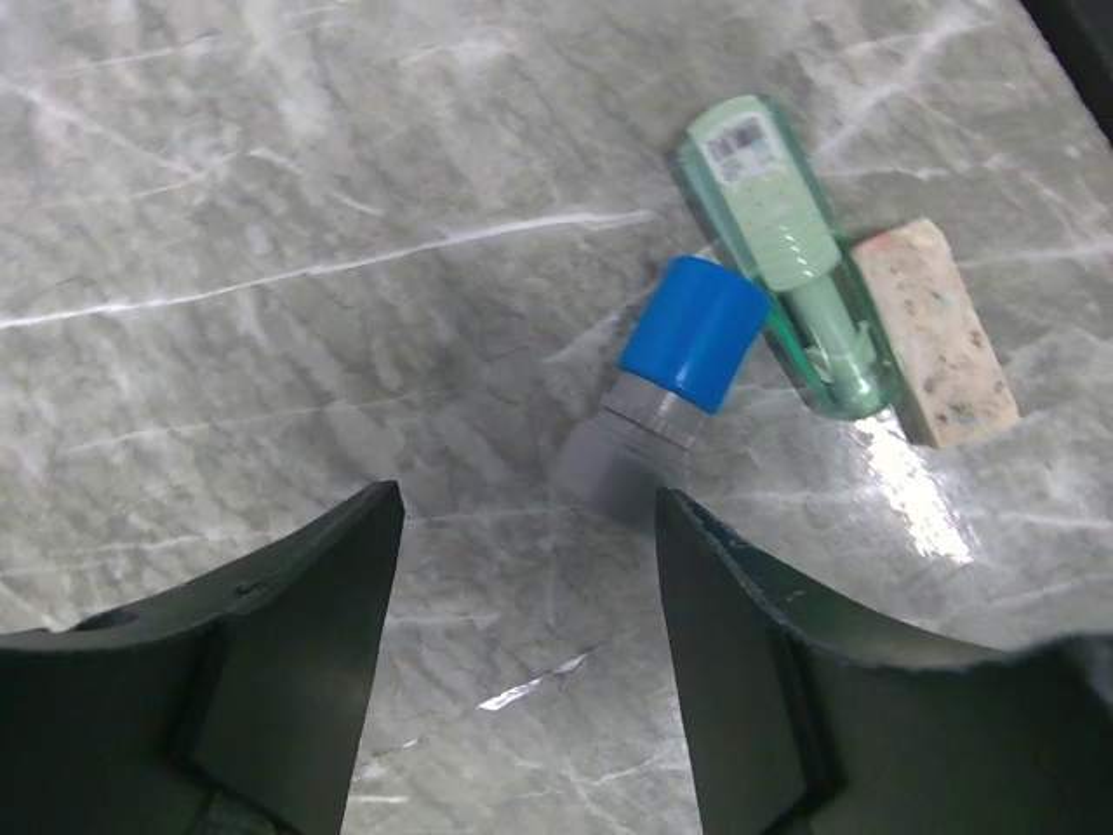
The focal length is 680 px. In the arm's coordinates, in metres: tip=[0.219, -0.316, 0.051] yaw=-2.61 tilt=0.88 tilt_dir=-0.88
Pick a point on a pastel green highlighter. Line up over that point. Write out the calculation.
Pastel green highlighter: at (743, 164)
Going straight down, the gripper lands at: (560, 483)
Offset right in the picture ≈ 0.048 m
Offset up in the picture ≈ 0.081 m
Picture right, in the arm's axes = (cos(yaw), sin(yaw)) = (cos(-2.61), sin(-2.61)) = (-0.862, -0.507)
Picture up, in the arm's axes = (-sin(yaw), cos(yaw)) = (0.507, -0.862)
Move = offset right × picture right + offset up × picture up = 0.048 × (-0.862, -0.507) + 0.081 × (0.507, -0.862) = (0.000, -0.094) m
Target = tip + move = (0.219, -0.316) + (0.000, -0.094) = (0.219, -0.410) m
Length of the move = √(0.000² + (-0.094)²) = 0.094 m
Lined up to begin with (within 0.02 m)? 0.094 ≥ 0.02, so no
